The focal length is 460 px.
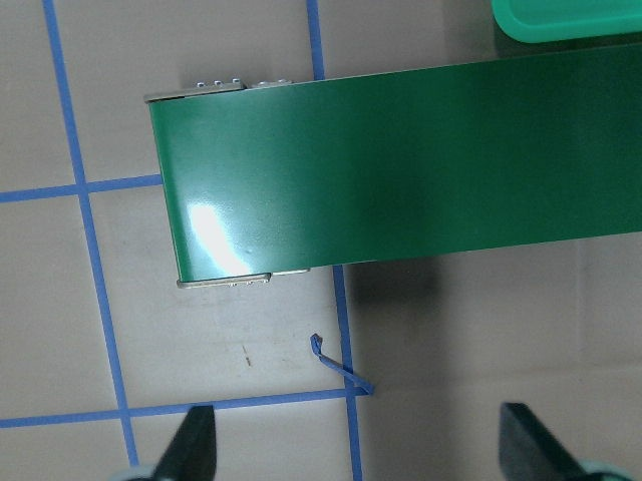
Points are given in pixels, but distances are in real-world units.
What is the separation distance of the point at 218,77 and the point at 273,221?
0.157 meters

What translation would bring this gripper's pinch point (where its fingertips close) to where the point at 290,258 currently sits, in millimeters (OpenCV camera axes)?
(-41, -43, 226)

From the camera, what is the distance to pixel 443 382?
48.3 centimetres

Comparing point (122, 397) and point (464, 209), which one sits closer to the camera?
point (464, 209)

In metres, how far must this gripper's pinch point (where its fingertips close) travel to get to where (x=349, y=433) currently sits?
0.364

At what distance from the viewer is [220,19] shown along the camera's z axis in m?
0.424

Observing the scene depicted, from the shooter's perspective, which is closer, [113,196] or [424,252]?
[424,252]

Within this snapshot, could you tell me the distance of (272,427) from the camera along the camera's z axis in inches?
19.39

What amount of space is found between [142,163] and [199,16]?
14.6 centimetres

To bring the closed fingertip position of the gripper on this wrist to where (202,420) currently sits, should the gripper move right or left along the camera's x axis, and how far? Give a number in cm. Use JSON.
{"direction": "left", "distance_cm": 4.7}

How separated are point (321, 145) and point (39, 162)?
11.14 inches

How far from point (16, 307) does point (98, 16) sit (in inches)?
11.74

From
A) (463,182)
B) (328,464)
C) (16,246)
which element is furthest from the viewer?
(328,464)

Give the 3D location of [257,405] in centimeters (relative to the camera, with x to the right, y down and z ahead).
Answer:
(-7.2, 17.5, 48.9)

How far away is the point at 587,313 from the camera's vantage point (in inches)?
18.44

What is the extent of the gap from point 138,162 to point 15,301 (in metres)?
0.194

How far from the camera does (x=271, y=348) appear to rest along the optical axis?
0.478 m

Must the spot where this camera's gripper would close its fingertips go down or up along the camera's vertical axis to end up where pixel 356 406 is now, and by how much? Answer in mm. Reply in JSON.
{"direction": "down", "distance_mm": 117}

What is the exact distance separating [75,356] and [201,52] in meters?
0.332

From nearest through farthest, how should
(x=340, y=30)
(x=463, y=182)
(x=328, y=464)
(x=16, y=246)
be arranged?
(x=463, y=182), (x=340, y=30), (x=16, y=246), (x=328, y=464)

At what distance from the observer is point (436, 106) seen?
0.365 meters

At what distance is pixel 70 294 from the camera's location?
469 millimetres

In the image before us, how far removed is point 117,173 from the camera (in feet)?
1.471

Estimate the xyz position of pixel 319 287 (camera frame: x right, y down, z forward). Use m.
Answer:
(-0.006, 0.048, 0.466)

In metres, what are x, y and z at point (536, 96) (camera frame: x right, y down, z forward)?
(0.166, -0.113, 0.364)

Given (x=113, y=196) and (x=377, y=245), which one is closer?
(x=377, y=245)

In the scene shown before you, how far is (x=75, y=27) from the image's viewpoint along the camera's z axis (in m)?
0.426
